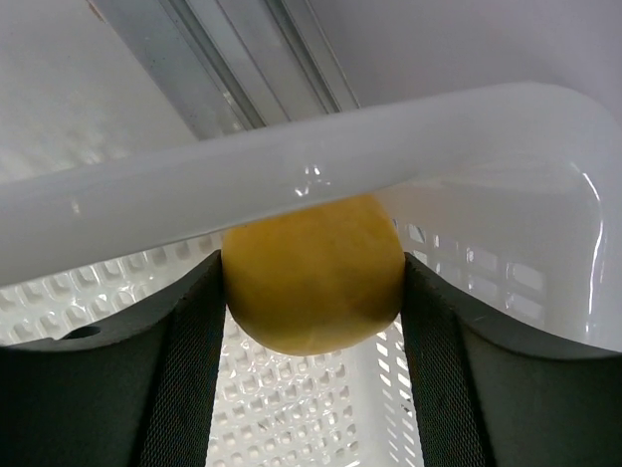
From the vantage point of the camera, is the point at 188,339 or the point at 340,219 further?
the point at 340,219

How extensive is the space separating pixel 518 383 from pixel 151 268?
0.151 metres

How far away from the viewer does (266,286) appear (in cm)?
12.3

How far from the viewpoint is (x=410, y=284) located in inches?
4.90

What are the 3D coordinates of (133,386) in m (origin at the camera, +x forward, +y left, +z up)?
(0.073, 0.034, -0.029)

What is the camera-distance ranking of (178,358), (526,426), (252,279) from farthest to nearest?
(252,279)
(178,358)
(526,426)

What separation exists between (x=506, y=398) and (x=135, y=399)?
68mm

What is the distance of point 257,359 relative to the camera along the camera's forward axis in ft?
0.672

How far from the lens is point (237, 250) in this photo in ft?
0.422

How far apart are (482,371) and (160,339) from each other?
0.216 ft

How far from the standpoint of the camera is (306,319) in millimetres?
123

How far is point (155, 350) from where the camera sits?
0.081 m

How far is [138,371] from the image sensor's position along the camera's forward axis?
0.244ft

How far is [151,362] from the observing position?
79 millimetres

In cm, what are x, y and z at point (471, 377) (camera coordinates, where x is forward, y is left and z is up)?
(7.9, -3.3, -3.0)

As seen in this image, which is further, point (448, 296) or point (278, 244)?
point (278, 244)

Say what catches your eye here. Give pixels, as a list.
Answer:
- white perforated basket (311, 186)

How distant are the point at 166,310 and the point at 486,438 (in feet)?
0.240
